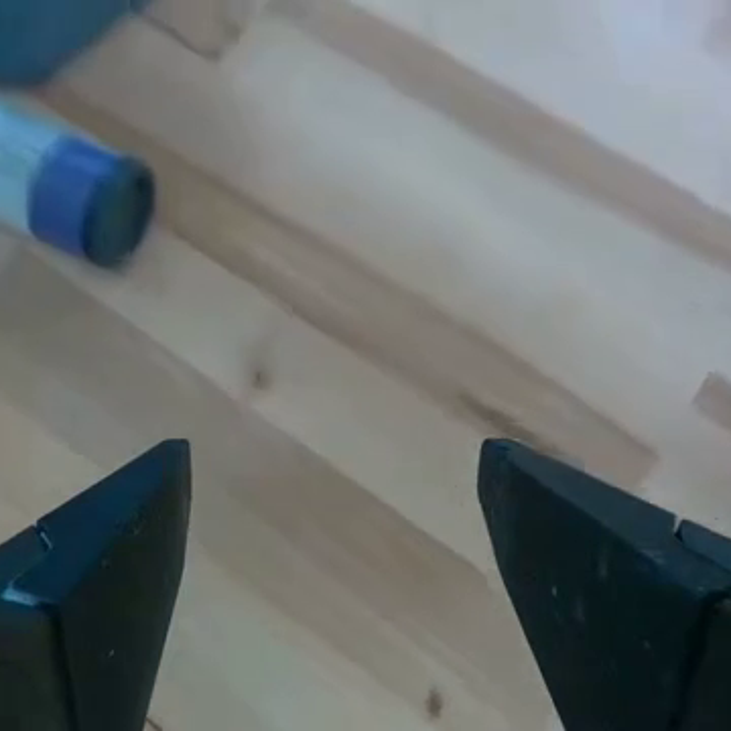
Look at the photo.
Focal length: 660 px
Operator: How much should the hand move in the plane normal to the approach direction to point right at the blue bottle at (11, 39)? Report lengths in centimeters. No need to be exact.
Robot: The in-plane displacement from the gripper axis to the blue bottle at (11, 39) amounts to 10 cm to the left and 8 cm up.
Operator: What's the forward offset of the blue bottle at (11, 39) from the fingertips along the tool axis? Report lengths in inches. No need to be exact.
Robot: 6 in forward.
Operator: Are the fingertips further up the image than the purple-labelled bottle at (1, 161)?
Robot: No.
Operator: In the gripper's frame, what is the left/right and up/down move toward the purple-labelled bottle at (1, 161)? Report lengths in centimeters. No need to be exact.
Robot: Move the gripper 9 cm to the left and 4 cm up.
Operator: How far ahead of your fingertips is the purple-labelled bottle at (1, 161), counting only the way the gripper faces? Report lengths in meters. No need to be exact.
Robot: It's 0.10 m.
